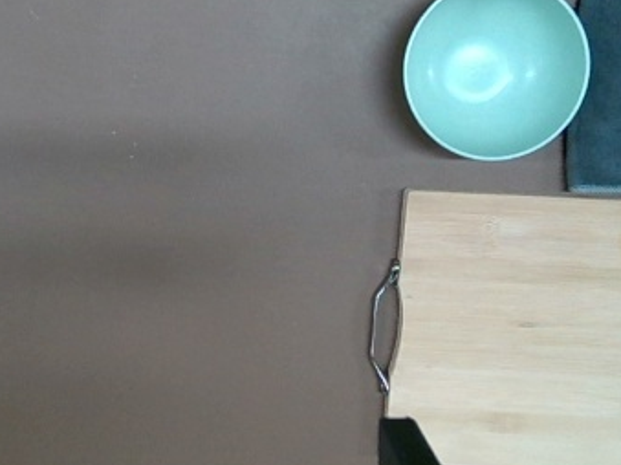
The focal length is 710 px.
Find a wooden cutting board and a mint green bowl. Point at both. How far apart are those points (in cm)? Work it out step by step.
Wooden cutting board: pixel (541, 361), depth ≈ 58.1 cm
Mint green bowl: pixel (497, 52), depth ≈ 54.9 cm
Offset in the image plane ≈ 25.4 cm
Depth offset = 58.1 − 54.9 = 3.2 cm
Total distance = √(offset in the image plane² + depth offset²) = √(25.4² + 3.2²) = 25.6 cm
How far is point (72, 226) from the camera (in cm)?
59.8
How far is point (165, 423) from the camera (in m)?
0.619
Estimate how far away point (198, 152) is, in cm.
58.4
